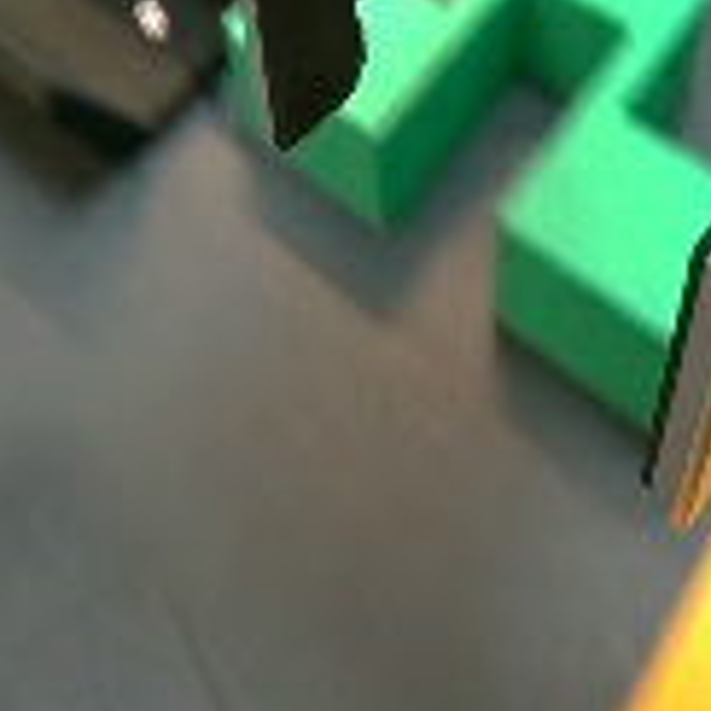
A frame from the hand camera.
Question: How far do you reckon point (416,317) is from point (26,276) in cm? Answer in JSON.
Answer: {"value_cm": 12.0}

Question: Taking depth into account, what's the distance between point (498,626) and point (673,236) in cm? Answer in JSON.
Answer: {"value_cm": 8.7}

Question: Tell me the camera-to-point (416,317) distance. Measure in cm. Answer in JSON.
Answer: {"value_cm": 26.3}

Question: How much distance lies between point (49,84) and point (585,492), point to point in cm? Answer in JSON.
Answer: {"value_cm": 17.3}

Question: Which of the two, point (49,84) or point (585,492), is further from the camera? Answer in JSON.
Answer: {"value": "point (49,84)"}

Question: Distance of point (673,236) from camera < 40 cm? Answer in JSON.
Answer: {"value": true}

